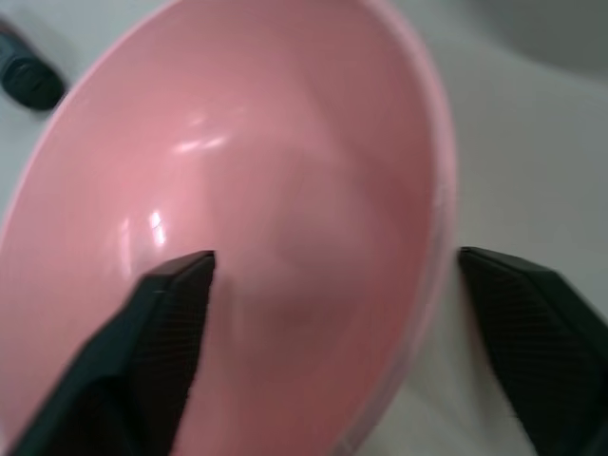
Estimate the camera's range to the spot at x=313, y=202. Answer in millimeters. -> approximately 126 mm
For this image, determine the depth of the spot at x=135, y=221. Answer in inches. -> approximately 6.0 in
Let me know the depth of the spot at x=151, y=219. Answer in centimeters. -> approximately 15.2 cm
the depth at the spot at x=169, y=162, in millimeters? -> approximately 155 mm
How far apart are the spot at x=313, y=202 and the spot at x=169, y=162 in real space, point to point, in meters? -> approximately 0.069 m
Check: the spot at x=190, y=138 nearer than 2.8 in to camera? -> no
